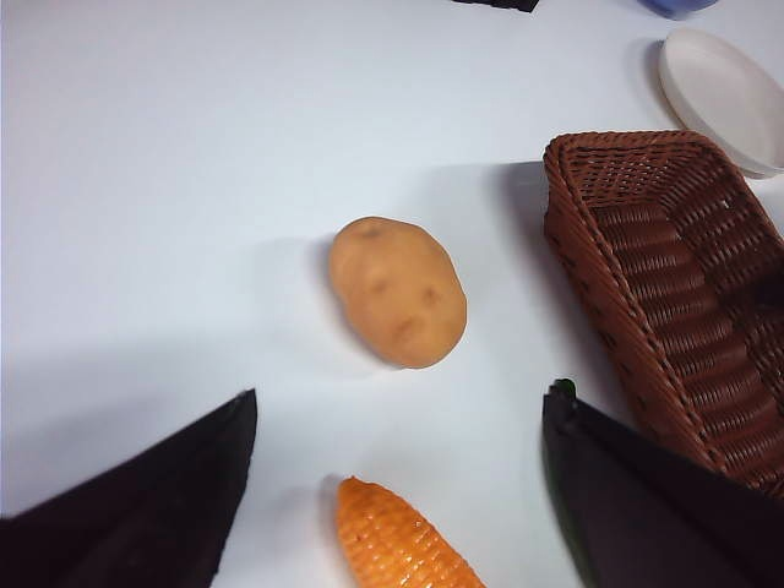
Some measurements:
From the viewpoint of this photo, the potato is 29 cm away.
